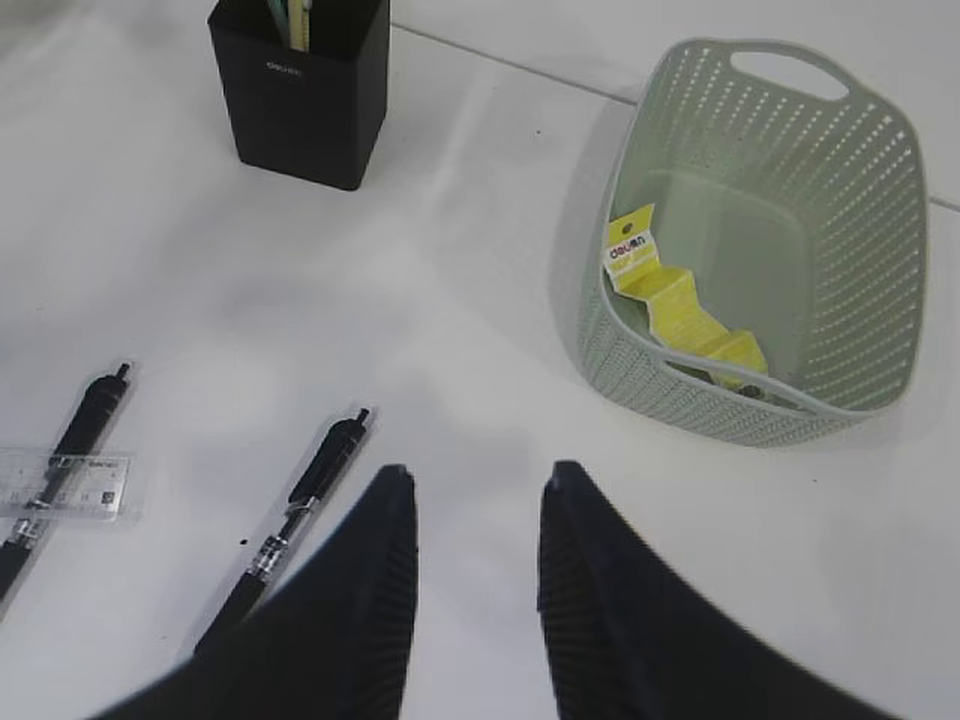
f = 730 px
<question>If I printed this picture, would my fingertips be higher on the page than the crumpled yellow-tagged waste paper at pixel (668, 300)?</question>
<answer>No.</answer>
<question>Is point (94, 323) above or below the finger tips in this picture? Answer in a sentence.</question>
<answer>Point (94, 323) appears above the finger tips in the picture.</answer>
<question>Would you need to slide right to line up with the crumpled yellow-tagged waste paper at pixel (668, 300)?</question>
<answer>yes</answer>
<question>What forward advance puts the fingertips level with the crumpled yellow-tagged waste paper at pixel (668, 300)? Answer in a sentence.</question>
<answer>Along where the gripper points, the separation between its tips and the crumpled yellow-tagged waste paper at pixel (668, 300) is 28.8 cm.</answer>
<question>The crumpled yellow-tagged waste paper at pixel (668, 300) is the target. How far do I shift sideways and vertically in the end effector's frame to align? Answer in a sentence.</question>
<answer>The in-plane displacement from the gripper axis to the crumpled yellow-tagged waste paper at pixel (668, 300) amounts to 11.5 cm to the right and 8.5 cm down.</answer>
